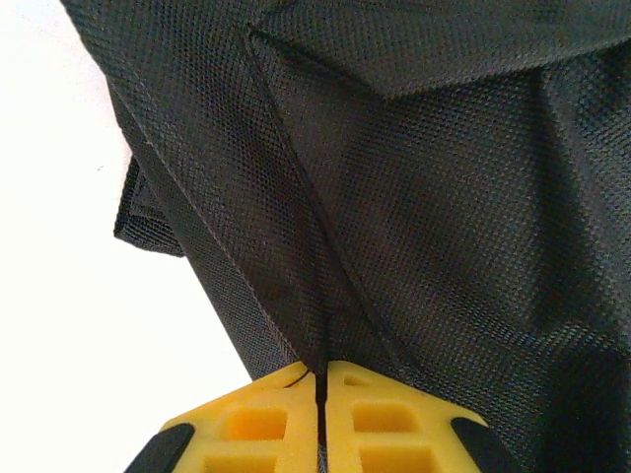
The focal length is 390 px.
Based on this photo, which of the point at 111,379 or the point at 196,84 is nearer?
the point at 196,84

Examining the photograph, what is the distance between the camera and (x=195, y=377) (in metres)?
0.176

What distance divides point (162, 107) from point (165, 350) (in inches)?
5.08

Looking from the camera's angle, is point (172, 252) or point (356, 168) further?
point (172, 252)

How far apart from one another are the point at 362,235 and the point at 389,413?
0.119ft

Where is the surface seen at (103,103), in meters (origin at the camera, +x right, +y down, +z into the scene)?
(-0.086, -0.054, 0.156)

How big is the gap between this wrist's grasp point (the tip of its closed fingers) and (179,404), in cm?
11.1

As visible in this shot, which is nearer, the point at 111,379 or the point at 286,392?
the point at 286,392

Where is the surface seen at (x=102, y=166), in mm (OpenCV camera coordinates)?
(-88, -29, 158)

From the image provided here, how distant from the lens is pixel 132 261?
164 millimetres

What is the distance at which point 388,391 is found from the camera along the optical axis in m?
0.074

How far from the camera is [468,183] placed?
7.3 cm

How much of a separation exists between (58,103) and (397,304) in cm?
15.1

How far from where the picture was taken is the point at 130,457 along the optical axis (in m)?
0.170

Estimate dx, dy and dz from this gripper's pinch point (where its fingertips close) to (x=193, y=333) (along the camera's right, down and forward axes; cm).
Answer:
(-5.7, 0.9, 8.1)

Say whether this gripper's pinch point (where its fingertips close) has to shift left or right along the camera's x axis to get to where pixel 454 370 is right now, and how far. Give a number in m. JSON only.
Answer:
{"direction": "right", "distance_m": 0.029}

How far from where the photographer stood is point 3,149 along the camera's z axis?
14.6cm

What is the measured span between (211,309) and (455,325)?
0.122 meters

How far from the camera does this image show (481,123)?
7.1cm

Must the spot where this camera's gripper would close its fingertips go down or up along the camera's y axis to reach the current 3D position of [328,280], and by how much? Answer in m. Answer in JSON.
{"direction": "up", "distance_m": 0.025}

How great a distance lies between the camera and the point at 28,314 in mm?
153

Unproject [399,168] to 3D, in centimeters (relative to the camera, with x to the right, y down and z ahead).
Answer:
(1.7, -1.3, 7.7)

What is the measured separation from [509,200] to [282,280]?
0.048 meters

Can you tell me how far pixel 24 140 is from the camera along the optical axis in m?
0.148

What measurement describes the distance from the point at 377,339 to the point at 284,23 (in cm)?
7.0
